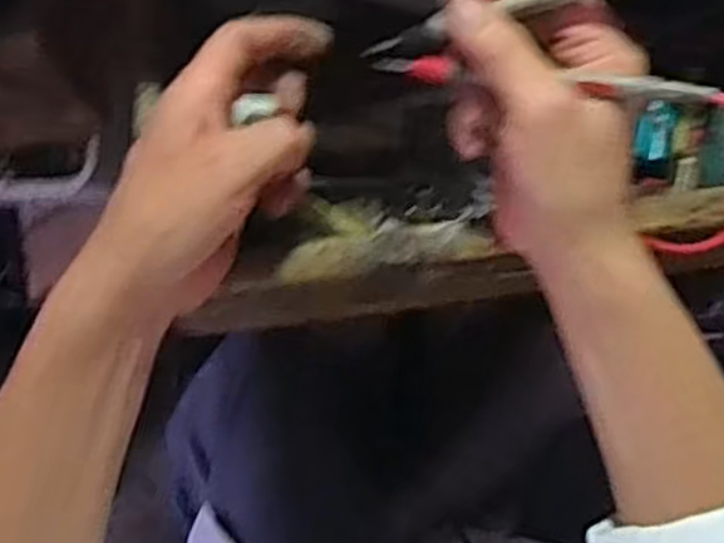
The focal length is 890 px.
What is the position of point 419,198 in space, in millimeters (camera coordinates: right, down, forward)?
(36, -46, 542)

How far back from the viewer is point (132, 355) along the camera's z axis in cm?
39.9

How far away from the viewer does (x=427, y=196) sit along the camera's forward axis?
54.3cm

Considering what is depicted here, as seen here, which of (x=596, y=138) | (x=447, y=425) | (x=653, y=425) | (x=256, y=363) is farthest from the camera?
(x=447, y=425)

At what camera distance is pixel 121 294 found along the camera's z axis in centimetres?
38.1

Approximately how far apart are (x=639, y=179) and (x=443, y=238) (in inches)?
5.90

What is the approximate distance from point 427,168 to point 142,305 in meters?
0.220

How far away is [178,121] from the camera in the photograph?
38.6cm

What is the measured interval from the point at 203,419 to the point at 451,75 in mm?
421

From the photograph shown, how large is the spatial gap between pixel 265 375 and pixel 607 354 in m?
0.308

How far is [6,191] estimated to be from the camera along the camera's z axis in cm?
90.6

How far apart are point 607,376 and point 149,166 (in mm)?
220

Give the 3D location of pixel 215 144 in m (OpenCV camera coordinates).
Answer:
(-0.063, -0.055, 0.381)

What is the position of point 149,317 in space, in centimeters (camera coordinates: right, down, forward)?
(-9.2, 1.9, 39.6)

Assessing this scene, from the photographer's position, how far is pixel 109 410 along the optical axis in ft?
1.307

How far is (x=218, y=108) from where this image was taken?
0.396 meters

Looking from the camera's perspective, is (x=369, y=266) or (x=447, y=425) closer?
(x=369, y=266)

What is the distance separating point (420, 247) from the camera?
0.429 meters

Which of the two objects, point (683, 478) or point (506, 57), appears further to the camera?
point (683, 478)

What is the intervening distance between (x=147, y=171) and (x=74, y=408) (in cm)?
10.5

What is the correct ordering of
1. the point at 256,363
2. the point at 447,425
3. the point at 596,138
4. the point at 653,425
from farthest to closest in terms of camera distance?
the point at 447,425
the point at 256,363
the point at 653,425
the point at 596,138

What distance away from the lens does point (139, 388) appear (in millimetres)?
410

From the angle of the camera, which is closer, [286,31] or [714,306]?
[286,31]
